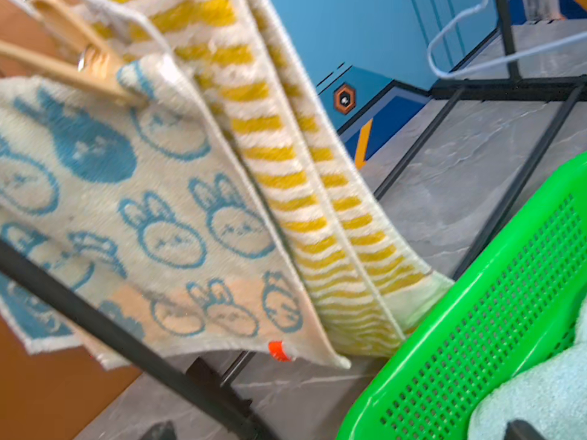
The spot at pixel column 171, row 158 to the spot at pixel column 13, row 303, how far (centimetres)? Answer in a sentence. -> As the crow flies, the spot at pixel column 171, row 158 to the spot at pixel column 13, row 303 is 19.0 centimeters.
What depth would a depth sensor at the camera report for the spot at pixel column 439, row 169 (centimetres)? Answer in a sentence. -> The spot at pixel column 439, row 169 appears at a camera distance of 58.1 centimeters.
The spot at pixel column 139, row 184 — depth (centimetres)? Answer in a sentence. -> The spot at pixel column 139, row 184 lies at roughly 27.8 centimeters from the camera.
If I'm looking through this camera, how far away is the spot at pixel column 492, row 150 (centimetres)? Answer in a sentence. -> The camera sees the spot at pixel column 492, row 150 at a depth of 54.6 centimeters.
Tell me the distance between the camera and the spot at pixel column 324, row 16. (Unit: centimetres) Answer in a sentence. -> Measured from the camera, the spot at pixel column 324, row 16 is 59.0 centimeters away.
